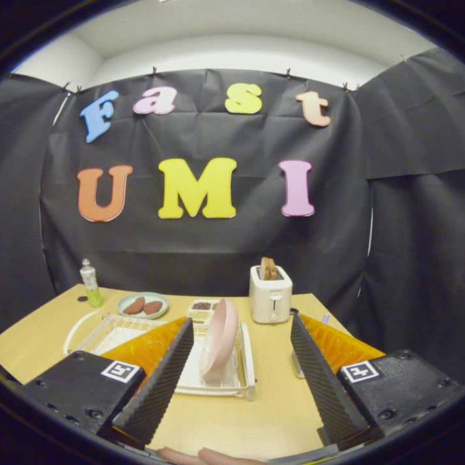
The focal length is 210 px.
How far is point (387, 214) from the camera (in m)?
0.84
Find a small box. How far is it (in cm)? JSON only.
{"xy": [202, 310], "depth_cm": 71.3}
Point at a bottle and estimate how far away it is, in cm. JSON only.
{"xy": [90, 285], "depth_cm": 59.8}
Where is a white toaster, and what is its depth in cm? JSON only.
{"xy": [270, 294], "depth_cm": 62.9}
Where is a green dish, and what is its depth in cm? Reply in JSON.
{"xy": [143, 305], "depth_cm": 69.1}
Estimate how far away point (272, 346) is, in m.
0.52
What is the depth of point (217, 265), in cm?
94.7
